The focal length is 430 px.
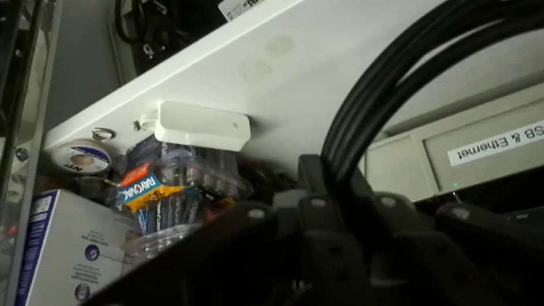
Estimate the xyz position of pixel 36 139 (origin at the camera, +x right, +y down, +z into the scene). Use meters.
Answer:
(-0.201, -0.012, 0.360)

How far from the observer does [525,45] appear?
0.305 meters

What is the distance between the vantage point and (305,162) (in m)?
0.162

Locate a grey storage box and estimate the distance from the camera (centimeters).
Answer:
(395, 168), 33.1 centimeters

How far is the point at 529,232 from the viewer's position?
0.382ft

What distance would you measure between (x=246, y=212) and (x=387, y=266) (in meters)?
0.039

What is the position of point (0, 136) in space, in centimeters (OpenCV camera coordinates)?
(-21.6, -1.3, 33.3)

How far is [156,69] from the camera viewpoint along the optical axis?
310mm

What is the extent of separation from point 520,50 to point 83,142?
0.335 meters

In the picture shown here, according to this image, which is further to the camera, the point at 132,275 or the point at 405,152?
the point at 405,152

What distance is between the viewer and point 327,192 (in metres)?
0.138

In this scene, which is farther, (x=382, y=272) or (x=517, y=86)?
(x=517, y=86)

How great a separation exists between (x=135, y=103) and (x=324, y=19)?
14.8 cm

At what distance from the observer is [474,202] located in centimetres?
32.9

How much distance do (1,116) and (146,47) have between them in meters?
0.186

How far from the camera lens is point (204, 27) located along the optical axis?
0.470 meters

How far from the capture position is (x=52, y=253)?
1.011ft

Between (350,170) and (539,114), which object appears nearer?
(350,170)
